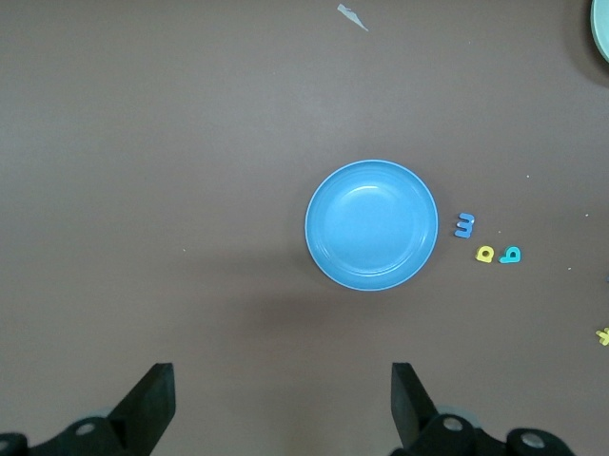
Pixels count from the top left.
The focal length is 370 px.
the blue plate at (371,223) est. width - 0.195 metres
